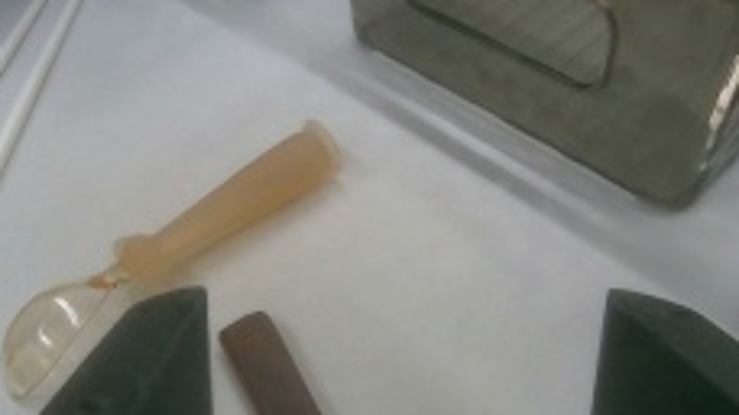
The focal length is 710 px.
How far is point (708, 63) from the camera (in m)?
0.179
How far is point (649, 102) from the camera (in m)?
0.197
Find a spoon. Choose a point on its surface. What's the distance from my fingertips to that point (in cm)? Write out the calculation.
Where the fingertips would meet: pixel (395, 331), depth ≈ 11.2 cm
Spoon: pixel (290, 170), depth ≈ 23.2 cm
Ahead = object depth - fingertip depth = 23.2 - 11.2 = 12.0 cm
Right of the fingertips ≈ -2.5 cm
Down from the fingertips ≈ -4.6 cm
Straight-line distance = √(ahead² + right² + down²) = √(12.0² + (-2.5)² + (-4.6)²) = 13.1 cm
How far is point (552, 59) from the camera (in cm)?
24.8
